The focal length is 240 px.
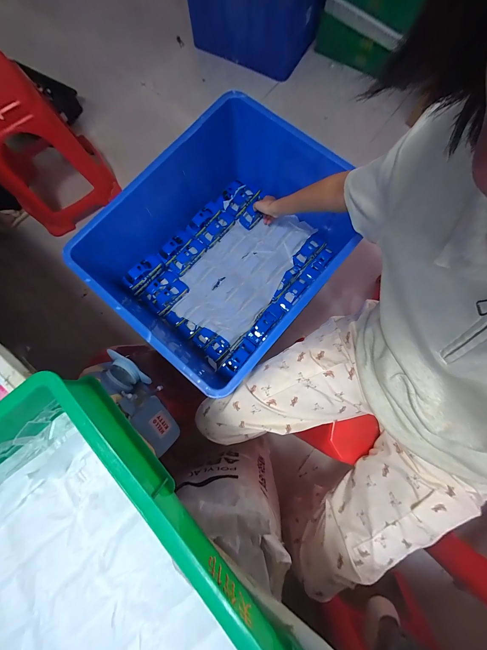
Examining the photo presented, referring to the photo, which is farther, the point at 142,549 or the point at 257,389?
the point at 257,389

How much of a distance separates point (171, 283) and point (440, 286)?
673 mm

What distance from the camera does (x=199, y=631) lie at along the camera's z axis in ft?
0.795

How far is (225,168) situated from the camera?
0.771 meters

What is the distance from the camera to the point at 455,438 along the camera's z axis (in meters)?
0.327

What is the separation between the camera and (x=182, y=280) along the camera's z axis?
769 mm

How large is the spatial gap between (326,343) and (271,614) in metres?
0.394

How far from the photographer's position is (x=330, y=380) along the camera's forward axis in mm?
482

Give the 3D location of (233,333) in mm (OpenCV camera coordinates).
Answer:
(-29, 25, 733)

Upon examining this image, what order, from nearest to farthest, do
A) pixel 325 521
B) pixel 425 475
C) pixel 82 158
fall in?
pixel 425 475
pixel 325 521
pixel 82 158

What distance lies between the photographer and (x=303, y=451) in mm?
990

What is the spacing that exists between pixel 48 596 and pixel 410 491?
0.516 meters

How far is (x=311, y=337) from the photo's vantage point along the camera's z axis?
0.539 m

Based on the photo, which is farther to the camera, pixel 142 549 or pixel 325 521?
pixel 325 521

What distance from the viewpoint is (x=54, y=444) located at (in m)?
0.298

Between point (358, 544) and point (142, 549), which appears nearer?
point (142, 549)

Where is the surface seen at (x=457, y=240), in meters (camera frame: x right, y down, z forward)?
(0.186, -0.073, 0.212)

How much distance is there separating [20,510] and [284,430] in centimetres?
42.0

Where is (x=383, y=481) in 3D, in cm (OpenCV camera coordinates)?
(26.4, 29.4, 45.9)

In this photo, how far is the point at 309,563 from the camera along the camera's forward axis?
52.8 centimetres

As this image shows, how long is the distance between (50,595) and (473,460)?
1.766ft

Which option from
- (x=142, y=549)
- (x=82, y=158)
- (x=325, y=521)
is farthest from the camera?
(x=82, y=158)

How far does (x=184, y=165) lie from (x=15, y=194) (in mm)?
817
